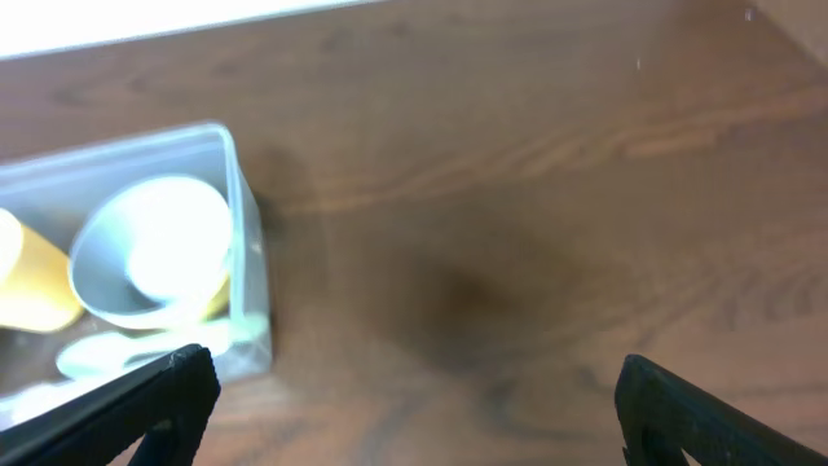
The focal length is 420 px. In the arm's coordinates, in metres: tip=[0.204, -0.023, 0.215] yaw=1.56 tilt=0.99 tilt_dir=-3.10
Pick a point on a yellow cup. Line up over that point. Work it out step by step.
Yellow cup: pixel (42, 308)
Where the gripper would land: (435, 459)
Offset right in the image ≈ -0.291 m
Offset up in the image ≈ 0.094 m
Image right, in the arm's axes = (cos(yaw), sin(yaw)) = (cos(1.56), sin(1.56)) = (0.011, 1.000)
Image up, in the arm's axes = (-sin(yaw), cos(yaw)) = (-1.000, 0.011)
Move = offset right · image right + offset up · image up = -0.291 · (0.011, 1.000) + 0.094 · (-1.000, 0.011) = (-0.097, -0.290) m
Target = tip + move = (0.204, -0.023) + (-0.097, -0.290) = (0.107, -0.313) m
Length of the move = √((-0.097)² + (-0.290)²) = 0.306 m
Already lined up (within 0.02 m)? 0.306 ≥ 0.02, so no
